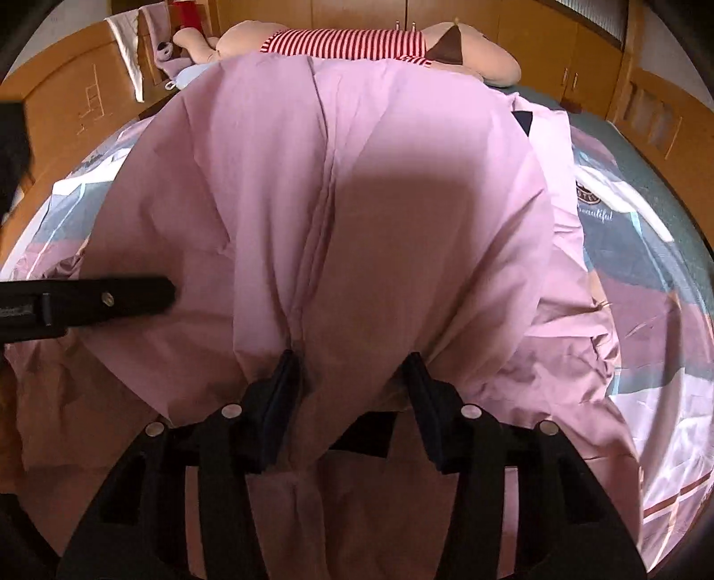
From this vantage point, how far off is the large pale pink cotton garment at (357, 188)? Not visible? Then just say "absent".
Answer: From where the picture was taken, the large pale pink cotton garment at (357, 188) is about 11.7 centimetres away.
